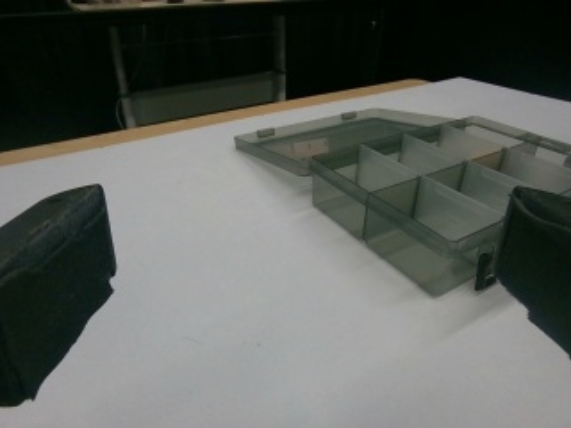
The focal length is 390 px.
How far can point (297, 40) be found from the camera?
1.51 metres

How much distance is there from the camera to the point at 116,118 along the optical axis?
1.54m

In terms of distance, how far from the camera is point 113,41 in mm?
1376

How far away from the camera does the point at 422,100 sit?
0.57 metres

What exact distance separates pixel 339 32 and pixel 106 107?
95.6 centimetres

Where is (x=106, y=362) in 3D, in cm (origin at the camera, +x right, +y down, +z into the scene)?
(-8.6, 7.2, 18.3)

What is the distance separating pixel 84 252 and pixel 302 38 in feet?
5.23

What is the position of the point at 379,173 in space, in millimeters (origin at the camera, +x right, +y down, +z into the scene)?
(71, -31, 296)

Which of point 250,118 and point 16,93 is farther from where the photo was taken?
point 16,93

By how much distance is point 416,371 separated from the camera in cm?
18.2

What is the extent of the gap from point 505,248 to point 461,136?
11.65 inches

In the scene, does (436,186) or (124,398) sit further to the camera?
(436,186)

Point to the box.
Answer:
(471, 189)

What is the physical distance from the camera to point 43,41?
4.067 feet

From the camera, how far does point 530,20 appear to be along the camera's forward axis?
3.039ft

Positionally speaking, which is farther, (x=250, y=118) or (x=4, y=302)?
(x=250, y=118)

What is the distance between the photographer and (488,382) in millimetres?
178

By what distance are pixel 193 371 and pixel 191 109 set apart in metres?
1.48
